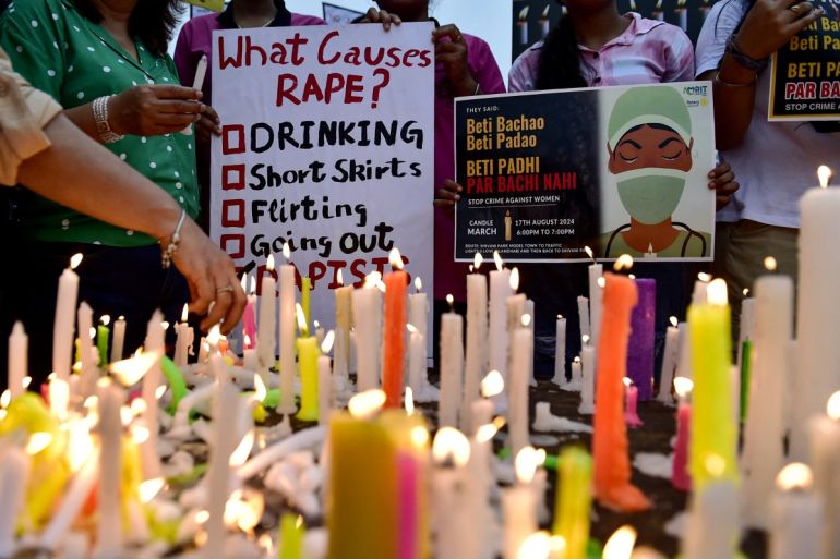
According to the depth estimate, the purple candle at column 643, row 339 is 37.4 inches from the camera.
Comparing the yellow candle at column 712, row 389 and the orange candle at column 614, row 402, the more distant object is the orange candle.
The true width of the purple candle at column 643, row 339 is 0.9 inches.
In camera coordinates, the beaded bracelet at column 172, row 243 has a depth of 39.6 inches.
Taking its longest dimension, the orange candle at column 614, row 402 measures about 6.5 inches.
